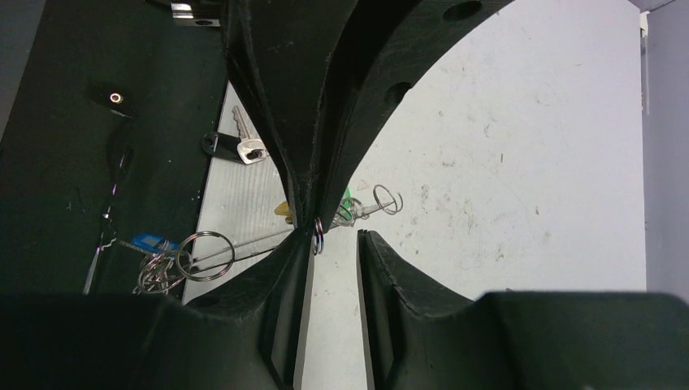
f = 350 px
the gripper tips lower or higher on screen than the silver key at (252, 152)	lower
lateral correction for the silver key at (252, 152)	8cm left
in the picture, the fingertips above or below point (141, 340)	above
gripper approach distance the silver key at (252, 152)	15cm
